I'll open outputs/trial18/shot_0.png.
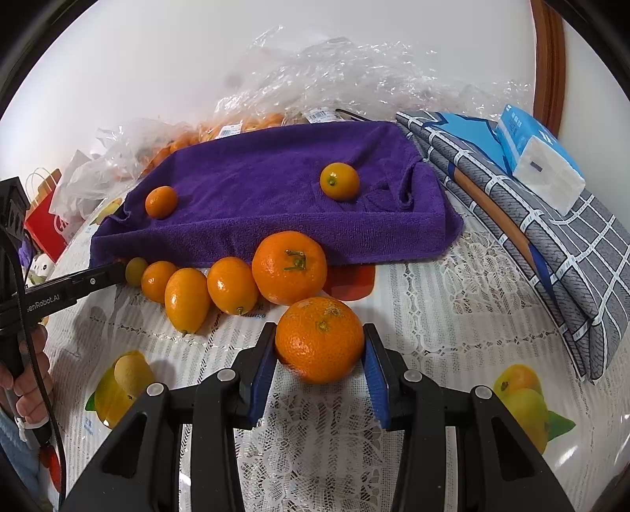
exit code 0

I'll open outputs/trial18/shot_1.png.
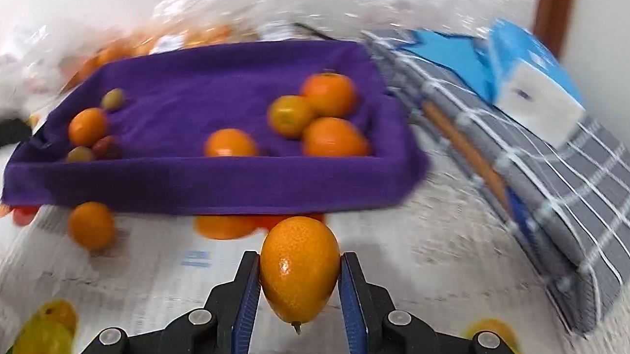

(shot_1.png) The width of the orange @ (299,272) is 3.4 cm.
